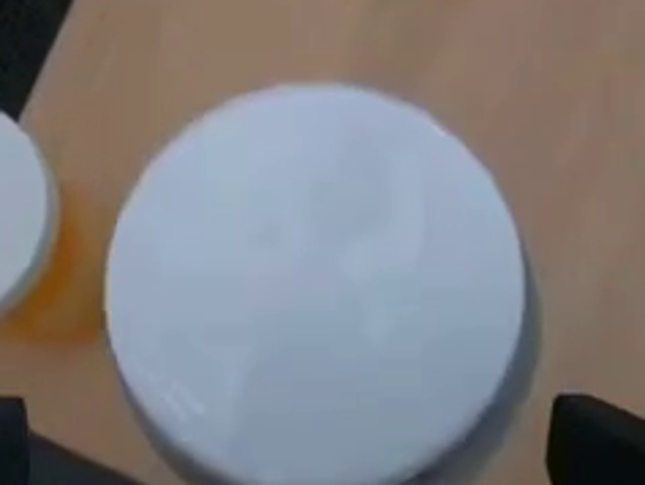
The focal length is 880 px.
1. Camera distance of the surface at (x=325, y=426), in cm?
14.4
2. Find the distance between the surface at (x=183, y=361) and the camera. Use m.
0.148
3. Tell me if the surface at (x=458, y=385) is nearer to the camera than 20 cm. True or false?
True.
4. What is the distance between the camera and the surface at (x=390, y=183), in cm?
15.3
